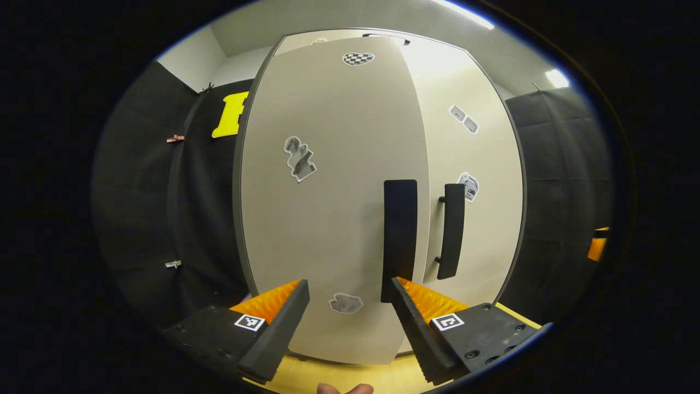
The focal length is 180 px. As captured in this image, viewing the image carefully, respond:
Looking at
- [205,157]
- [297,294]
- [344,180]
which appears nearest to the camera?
[297,294]

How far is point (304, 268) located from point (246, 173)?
169 millimetres

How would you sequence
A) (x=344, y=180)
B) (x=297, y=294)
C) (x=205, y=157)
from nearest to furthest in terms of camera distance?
(x=297, y=294)
(x=344, y=180)
(x=205, y=157)

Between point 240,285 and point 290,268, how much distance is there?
0.758m

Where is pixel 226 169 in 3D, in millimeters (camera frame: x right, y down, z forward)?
(-558, -157, 644)

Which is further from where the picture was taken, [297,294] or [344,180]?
[344,180]

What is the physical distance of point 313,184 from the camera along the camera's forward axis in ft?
0.662

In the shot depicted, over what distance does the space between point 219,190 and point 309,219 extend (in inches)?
27.52

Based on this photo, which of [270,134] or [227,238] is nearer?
[270,134]

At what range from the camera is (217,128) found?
61.6 cm

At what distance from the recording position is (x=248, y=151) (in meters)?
0.212

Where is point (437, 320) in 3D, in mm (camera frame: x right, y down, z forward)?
(48, 74, 63)

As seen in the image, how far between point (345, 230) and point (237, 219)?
6.33 inches

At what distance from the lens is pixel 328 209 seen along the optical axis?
0.200m

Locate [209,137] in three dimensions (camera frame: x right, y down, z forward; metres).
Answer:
(-0.688, -0.349, 0.608)

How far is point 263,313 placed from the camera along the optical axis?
0.078 m

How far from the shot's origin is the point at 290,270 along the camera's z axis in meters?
0.211

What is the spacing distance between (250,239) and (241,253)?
39 millimetres

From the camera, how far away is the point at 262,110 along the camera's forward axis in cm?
20.8

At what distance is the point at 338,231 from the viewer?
0.656 ft

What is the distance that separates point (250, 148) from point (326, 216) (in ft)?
0.512

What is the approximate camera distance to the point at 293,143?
203 mm

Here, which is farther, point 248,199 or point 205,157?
point 205,157
